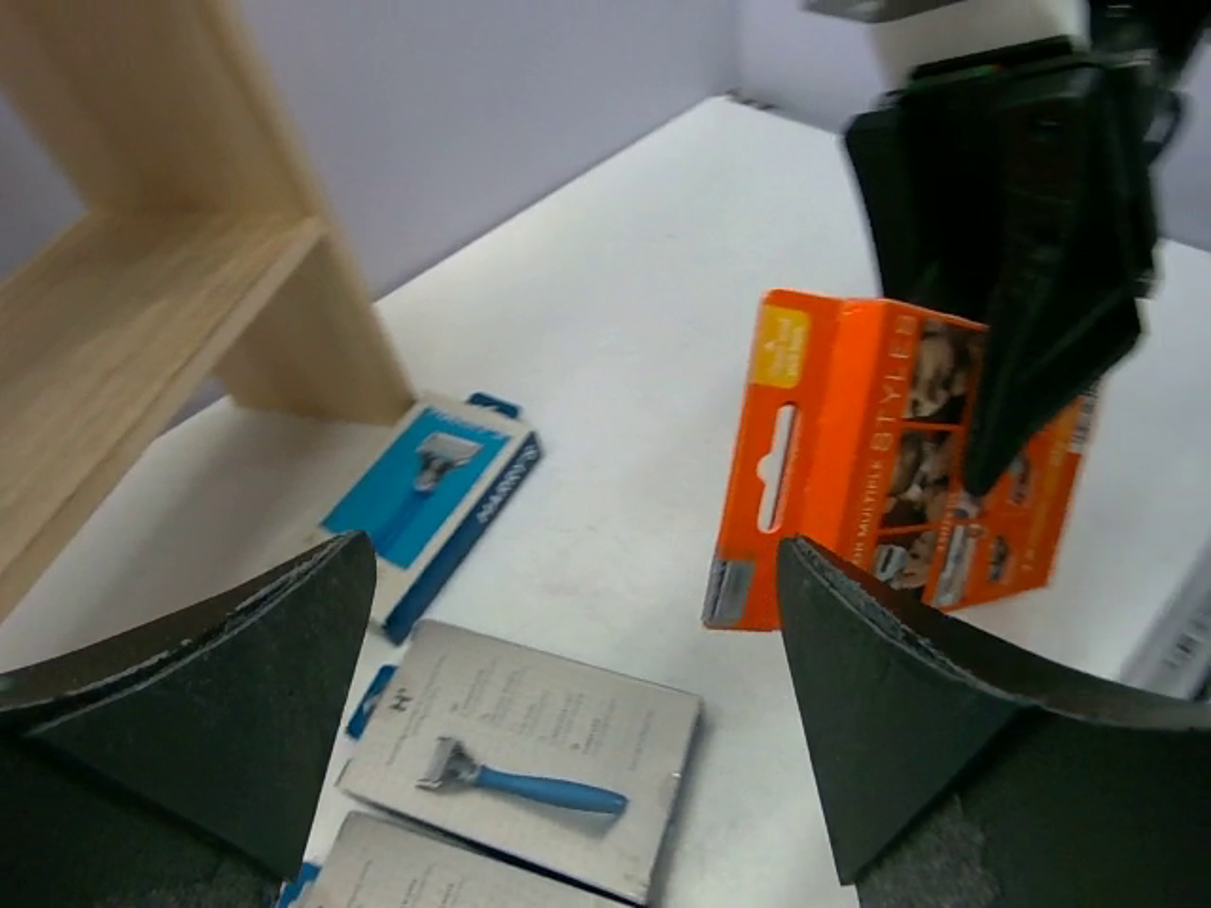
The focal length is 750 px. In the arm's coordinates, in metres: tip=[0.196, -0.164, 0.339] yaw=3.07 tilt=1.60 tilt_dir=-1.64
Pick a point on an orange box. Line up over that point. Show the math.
Orange box: at (846, 458)
Spot straight below the gripper: (677, 896)
Gap right in the image ≈ 0.067 m
Gap up in the image ≈ 0.053 m
Image right, in the arm's axes = (cos(yaw), sin(yaw)) = (cos(3.07), sin(3.07)) = (-0.997, 0.072)
Image up, in the arm's axes = (-sin(yaw), cos(yaw)) = (-0.072, -0.997)
Move = gap right × image right + gap up × image up = 0.067 × (-0.997, 0.072) + 0.053 × (-0.072, -0.997) = (-0.071, -0.048) m
Target = tip + move = (0.196, -0.164) + (-0.071, -0.048) = (0.125, -0.212) m
Length of the move = √((-0.071)² + (-0.048)²) = 0.086 m
Lined up before moving (within 0.02 m)? 0.086 ≥ 0.02, so no
